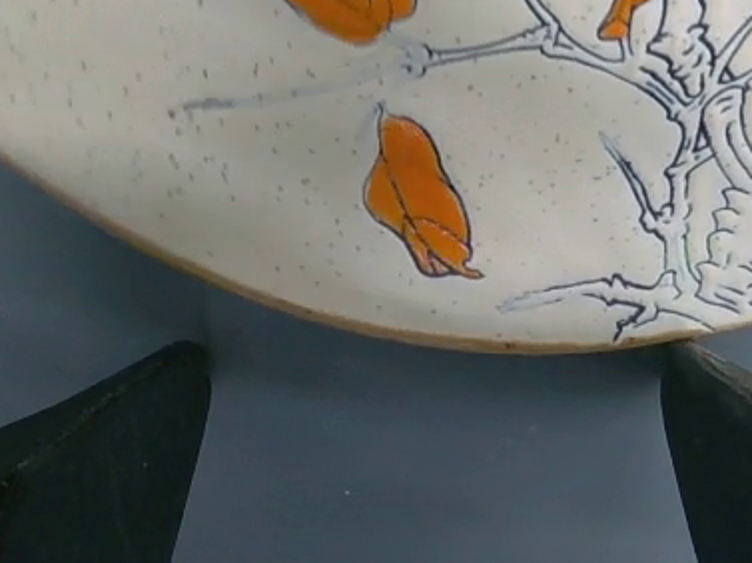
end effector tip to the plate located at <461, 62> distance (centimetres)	6.3
